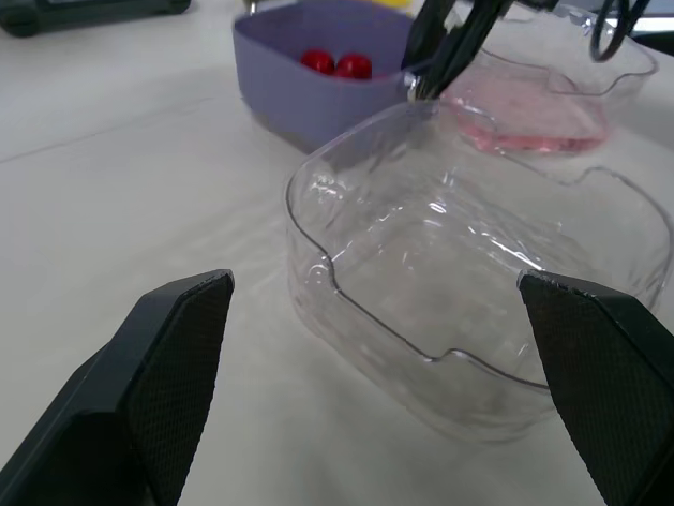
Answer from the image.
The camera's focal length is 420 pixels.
In the real scene, the spot at [419, 415] and the spot at [208, 223] are separated by 6 inches, point to point.
From where the picture was taken, the spot at [248, 115] is about 14 inches away.
Seen from the camera, the spot at [432, 401] lies at a depth of 8 inches.
